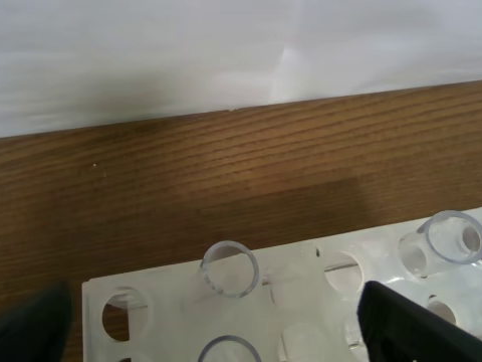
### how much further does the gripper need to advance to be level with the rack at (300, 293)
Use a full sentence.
The forward distance from the fingertips along the gripper's axis to the rack at (300, 293) is 24 millimeters.

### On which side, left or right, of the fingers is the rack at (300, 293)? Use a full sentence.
Horizontally, the rack at (300, 293) is offset from the gripper to the right.

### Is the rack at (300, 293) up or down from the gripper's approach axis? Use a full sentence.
For pointing at the rack at (300, 293), the required vertical shift in the gripper's frame is down.

